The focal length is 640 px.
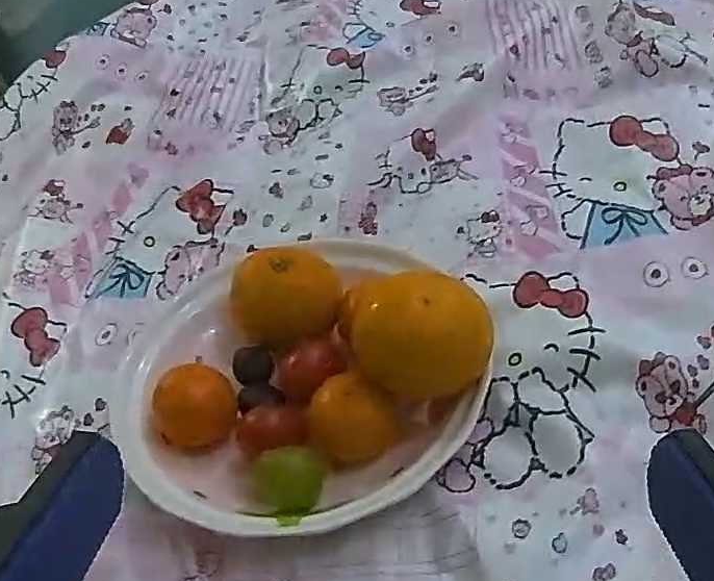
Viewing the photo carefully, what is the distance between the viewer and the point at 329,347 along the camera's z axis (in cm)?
32.8

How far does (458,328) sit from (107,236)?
30.4cm

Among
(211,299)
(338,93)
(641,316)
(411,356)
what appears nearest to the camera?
(411,356)

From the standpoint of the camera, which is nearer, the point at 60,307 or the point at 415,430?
the point at 415,430

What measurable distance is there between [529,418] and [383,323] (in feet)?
0.262

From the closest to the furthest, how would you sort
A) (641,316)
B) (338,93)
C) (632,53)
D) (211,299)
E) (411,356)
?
(411,356), (641,316), (211,299), (632,53), (338,93)

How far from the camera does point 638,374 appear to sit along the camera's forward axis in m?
0.281

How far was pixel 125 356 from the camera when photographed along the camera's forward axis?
1.130ft

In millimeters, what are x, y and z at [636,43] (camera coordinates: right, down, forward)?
(221, -195, 449)

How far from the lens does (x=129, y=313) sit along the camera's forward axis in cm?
39.1

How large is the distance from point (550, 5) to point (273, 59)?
27.2 centimetres

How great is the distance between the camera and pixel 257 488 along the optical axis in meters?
0.281

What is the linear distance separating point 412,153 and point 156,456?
0.264 meters

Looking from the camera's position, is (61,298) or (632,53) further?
(632,53)

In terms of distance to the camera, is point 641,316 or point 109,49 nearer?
point 641,316

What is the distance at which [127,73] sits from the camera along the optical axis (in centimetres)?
59.0

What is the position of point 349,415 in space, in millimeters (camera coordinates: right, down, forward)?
(-4, 57, 287)

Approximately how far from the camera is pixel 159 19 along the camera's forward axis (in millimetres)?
630

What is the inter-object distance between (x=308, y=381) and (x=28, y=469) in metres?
0.168

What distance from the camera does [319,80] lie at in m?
0.547

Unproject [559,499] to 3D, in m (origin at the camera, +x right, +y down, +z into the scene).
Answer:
(0.082, 0.086, 0.245)

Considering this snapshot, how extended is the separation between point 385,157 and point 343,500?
247 millimetres

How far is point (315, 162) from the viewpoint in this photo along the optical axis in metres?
0.455
